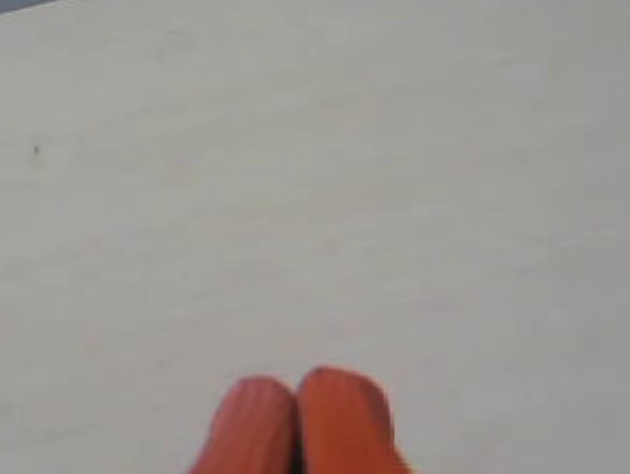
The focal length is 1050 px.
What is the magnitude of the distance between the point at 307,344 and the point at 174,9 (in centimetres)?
30.7

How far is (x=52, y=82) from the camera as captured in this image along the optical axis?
57.6 cm

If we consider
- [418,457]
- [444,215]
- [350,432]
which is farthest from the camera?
[444,215]

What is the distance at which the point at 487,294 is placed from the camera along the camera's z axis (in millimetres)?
384

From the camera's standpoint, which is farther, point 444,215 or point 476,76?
point 476,76

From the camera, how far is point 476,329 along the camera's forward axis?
1.219 feet

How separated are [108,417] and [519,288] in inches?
6.01

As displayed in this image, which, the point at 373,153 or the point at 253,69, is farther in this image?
the point at 253,69

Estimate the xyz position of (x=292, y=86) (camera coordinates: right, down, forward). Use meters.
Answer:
(-0.011, -0.075, 0.525)

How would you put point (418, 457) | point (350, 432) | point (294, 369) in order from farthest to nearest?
point (294, 369) → point (418, 457) → point (350, 432)

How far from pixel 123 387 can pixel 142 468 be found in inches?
1.54

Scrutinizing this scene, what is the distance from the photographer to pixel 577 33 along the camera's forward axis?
0.516 metres

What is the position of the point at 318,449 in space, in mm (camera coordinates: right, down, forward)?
(0, 19, 98)

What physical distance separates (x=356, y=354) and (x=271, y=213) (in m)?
0.096

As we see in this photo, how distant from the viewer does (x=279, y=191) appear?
457 mm

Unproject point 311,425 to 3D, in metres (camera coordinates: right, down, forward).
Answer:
(0.000, 0.018, 0.102)

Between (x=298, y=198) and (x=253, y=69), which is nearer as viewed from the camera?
(x=298, y=198)

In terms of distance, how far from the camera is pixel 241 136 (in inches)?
19.61

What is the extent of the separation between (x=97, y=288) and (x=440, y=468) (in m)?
0.168

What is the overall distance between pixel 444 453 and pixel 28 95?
0.337m

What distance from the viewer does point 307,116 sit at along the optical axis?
500 mm

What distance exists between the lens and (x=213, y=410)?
14.39 inches

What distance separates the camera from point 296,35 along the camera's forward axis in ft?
1.860
